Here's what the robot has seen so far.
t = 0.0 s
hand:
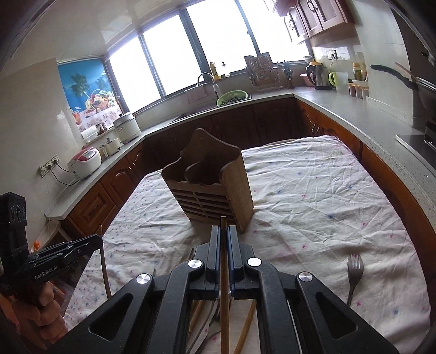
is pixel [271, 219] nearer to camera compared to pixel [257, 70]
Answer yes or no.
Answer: Yes
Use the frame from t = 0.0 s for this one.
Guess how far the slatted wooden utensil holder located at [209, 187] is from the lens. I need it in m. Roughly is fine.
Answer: 0.26
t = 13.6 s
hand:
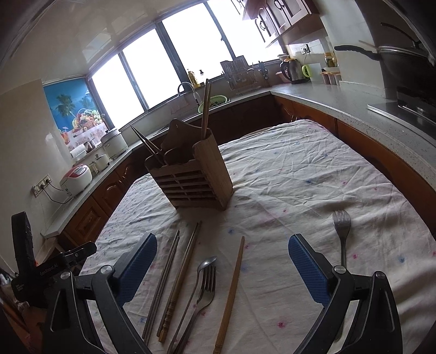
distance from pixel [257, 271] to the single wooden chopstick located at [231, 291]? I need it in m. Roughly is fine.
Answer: 0.04
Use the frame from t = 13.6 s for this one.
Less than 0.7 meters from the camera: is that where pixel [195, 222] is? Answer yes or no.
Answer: Yes
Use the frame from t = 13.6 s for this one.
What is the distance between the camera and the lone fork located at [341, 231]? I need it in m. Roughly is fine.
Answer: 0.17
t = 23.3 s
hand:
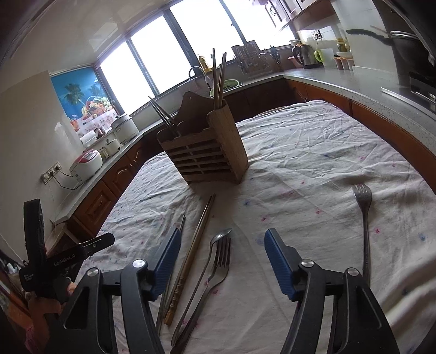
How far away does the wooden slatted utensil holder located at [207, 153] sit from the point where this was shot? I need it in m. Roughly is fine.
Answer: 0.29
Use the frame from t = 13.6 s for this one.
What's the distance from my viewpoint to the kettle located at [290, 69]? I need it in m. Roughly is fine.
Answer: 1.07
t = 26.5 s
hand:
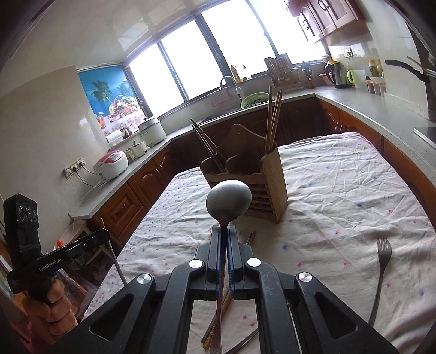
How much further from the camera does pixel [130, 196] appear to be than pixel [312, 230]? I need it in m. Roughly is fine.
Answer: 0.86
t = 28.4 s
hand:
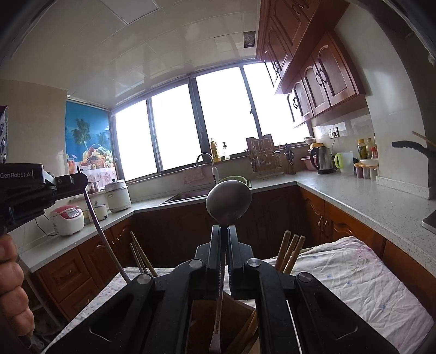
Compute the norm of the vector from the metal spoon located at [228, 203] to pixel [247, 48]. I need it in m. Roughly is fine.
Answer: 2.07
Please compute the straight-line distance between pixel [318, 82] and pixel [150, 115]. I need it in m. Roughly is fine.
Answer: 2.01
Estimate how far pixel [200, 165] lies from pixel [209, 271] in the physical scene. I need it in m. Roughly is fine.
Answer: 1.76
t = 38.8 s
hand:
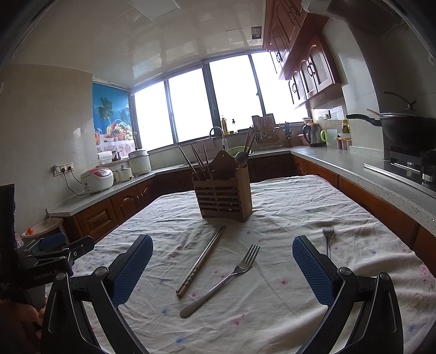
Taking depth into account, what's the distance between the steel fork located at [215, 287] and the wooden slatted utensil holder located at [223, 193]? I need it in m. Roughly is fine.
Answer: 0.25
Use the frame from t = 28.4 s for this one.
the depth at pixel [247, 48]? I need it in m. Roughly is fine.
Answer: 1.42
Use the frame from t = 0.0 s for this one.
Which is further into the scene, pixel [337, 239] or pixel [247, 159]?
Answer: pixel [247, 159]
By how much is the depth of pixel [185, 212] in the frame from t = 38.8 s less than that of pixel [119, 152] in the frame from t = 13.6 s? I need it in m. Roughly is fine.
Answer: 1.02
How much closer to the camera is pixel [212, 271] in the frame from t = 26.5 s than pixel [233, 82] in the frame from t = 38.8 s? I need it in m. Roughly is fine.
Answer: 1.96
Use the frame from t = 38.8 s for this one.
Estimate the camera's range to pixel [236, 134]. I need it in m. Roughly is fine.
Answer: 2.01
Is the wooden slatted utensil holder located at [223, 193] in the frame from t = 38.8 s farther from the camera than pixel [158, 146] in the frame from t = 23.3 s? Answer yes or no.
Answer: No
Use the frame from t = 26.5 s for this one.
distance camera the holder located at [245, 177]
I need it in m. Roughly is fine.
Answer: 0.28
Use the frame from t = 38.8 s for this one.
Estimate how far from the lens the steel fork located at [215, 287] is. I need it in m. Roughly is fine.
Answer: 0.22
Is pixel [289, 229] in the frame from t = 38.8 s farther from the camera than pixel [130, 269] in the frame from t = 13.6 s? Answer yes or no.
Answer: Yes
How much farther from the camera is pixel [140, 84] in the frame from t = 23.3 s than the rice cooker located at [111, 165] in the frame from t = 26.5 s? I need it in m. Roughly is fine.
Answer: 0.68
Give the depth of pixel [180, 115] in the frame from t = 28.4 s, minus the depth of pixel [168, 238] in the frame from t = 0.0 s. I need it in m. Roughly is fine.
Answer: 1.62
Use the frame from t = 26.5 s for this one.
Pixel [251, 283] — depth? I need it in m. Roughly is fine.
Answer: 0.07
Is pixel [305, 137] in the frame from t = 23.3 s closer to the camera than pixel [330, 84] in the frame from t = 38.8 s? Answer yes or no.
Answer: Yes
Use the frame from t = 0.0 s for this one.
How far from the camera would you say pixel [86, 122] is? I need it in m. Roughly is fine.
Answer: 1.40
